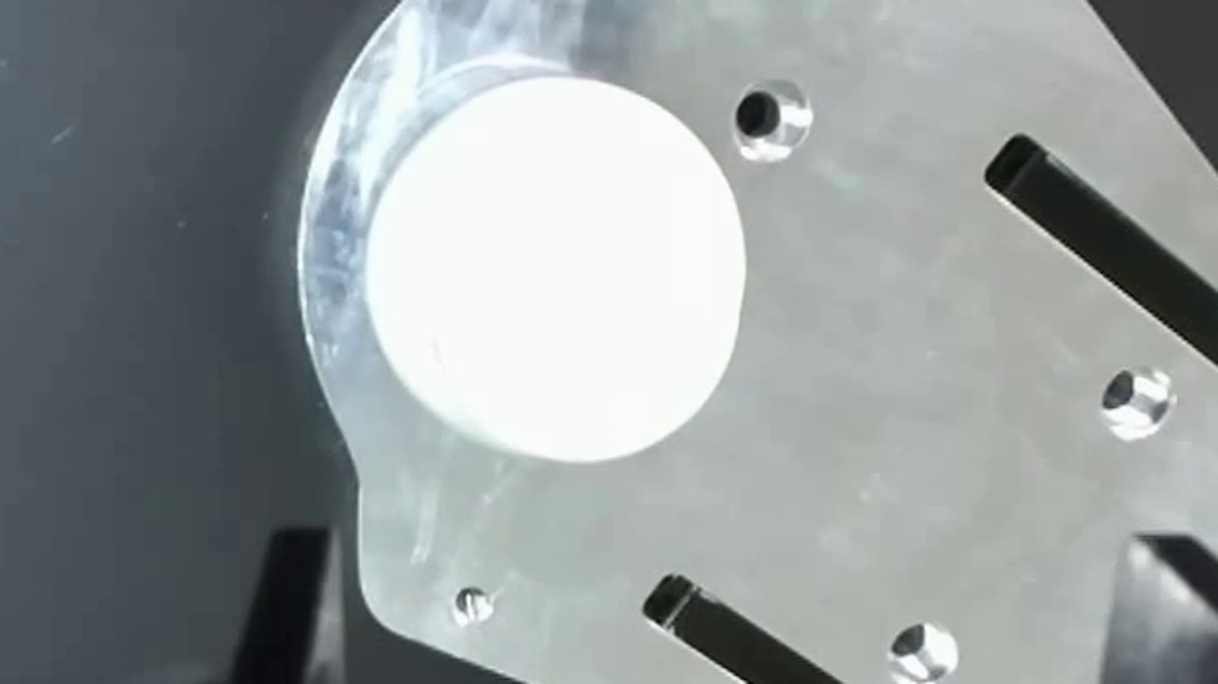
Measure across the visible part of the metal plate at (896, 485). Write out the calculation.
Real size ≈ 17.5 cm
Edges: (516, 679), (1186, 136)
Apparent size = √((1186 - 516)² + (679 - 136)²) = 862 px
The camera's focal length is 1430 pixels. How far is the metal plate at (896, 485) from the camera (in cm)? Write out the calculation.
Depth = focal length · real size / apparent size = 1430 · 17.5 / 862 = 29.0 cm
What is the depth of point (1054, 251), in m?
0.290
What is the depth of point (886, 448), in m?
0.300
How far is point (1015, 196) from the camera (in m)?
0.287
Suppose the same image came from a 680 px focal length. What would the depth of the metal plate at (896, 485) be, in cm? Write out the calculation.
Depth = focal length · real size / apparent size = 680 · 17.5 / 862 = 13.8 cm
